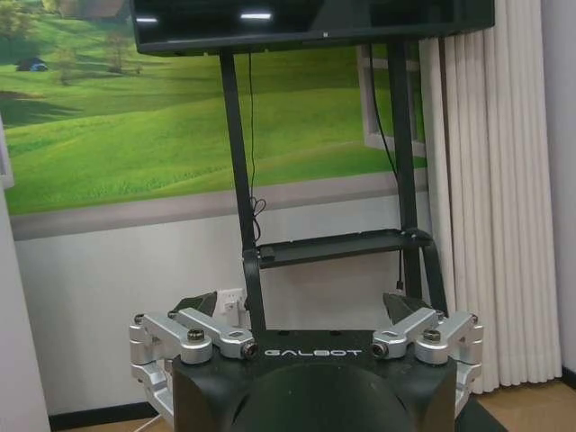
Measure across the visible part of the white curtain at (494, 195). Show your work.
Actual size ≈ 37.2 cm
Endpoints: (430, 199), (550, 192)
Apparent size = sqrt((550 - 430)^2 + (199 - 192)^2) = 120 px
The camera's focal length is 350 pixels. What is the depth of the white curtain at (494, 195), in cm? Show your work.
Depth = focal length * actual size / apparent size = 350 * 37.2 / 120 = 108.5 cm
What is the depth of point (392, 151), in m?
1.21
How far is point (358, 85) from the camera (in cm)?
117.5
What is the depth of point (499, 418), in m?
1.07
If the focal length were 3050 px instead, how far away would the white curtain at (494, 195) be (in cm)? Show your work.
Depth = focal length * actual size / apparent size = 3050 * 37.2 / 120 = 945.5 cm
